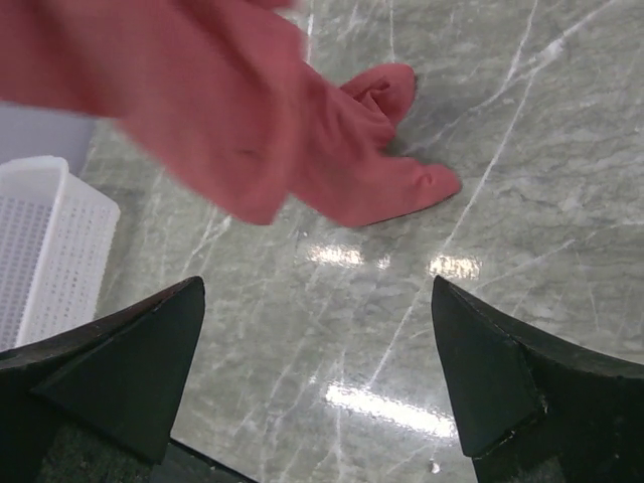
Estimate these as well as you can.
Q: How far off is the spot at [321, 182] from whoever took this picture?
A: 0.347 metres
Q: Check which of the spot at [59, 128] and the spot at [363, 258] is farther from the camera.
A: the spot at [59, 128]
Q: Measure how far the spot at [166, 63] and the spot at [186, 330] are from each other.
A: 0.167 metres
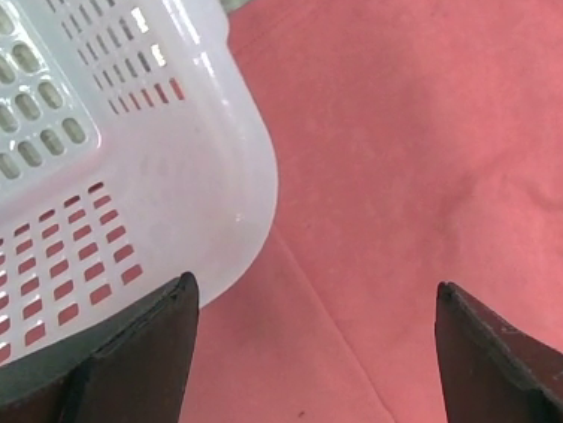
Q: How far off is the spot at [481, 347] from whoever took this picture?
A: 0.100 metres
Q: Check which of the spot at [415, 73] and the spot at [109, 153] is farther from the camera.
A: the spot at [415, 73]
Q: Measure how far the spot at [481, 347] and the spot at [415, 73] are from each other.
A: 0.213 metres
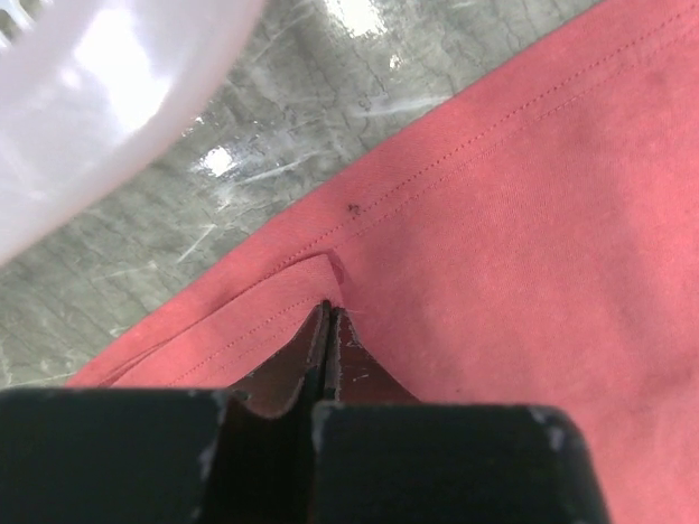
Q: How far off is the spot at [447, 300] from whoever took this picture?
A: 0.161 metres
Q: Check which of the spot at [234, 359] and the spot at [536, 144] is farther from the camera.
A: the spot at [234, 359]
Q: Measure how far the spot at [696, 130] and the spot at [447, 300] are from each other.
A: 0.097 metres
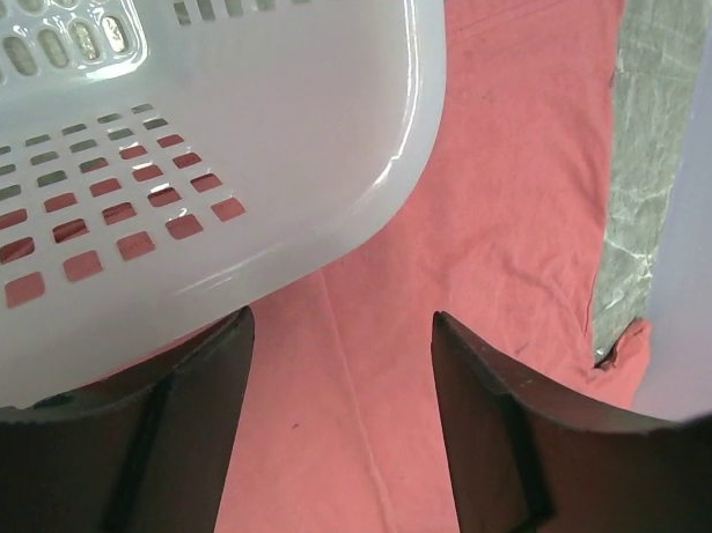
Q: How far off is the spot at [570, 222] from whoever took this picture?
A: 0.348 metres
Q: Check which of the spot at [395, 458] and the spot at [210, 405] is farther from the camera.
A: the spot at [395, 458]
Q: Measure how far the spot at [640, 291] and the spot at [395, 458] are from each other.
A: 0.339 metres
